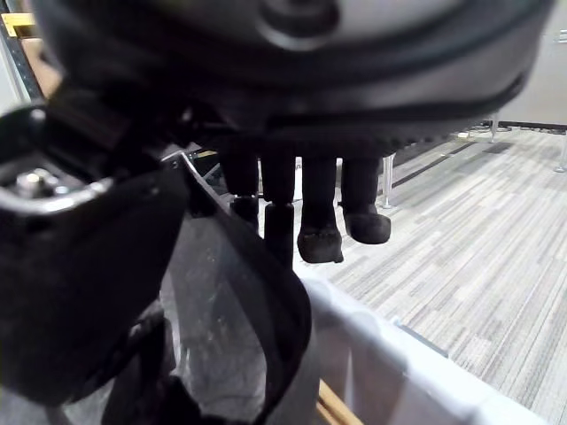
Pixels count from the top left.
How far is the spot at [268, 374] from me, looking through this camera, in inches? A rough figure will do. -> 3 inches.
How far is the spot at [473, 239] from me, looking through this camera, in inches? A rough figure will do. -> 44 inches.
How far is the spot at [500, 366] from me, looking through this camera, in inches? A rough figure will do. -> 26 inches.
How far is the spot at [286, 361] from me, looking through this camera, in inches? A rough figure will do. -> 3 inches.
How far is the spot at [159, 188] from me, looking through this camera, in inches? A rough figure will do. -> 2 inches.
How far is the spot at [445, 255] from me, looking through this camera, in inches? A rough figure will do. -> 41 inches.
